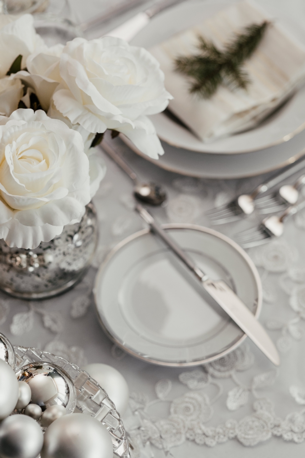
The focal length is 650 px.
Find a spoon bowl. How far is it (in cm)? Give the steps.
Position in the image: (150, 193)
Edges: (133, 188), (166, 197)
Span in the image = √((166 - 133)² + (197 - 188)²) = 34 px
Physical span ≈ 3.9 cm
Depth = focal length × physical span / span in the image = 650 × 3.9 / 34 = 74.6 cm
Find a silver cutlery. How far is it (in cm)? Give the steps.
Position in the image: (219, 293)
Edges: (137, 205), (278, 363)
Span in the image = √((278 - 137)² + (363 - 205)²) = 212 px
Physical span ≈ 21.2 cm
Depth = focal length × physical span / span in the image = 650 × 21.2 / 212 = 65.0 cm
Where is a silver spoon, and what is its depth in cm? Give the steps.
Position in the image: (139, 187)
Edges: (102, 143), (160, 204)
Span in the image = √((160 - 102)² + (204 - 143)²) = 84 px
Physical span ≈ 9.8 cm
Depth = focal length × physical span / span in the image = 650 × 9.8 / 84 = 75.8 cm
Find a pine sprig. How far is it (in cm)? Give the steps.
Position in the image: (221, 62)
Edges: (191, 80), (268, 23)
Span in the image = √((268 - 191)² + (80 - 23)²) = 96 px
Physical span ≈ 11.7 cm
Depth = focal length × physical span / span in the image = 650 × 11.7 / 96 = 79.2 cm
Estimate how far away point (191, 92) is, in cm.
76.4
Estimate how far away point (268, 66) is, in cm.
79.3
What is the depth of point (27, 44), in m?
0.553
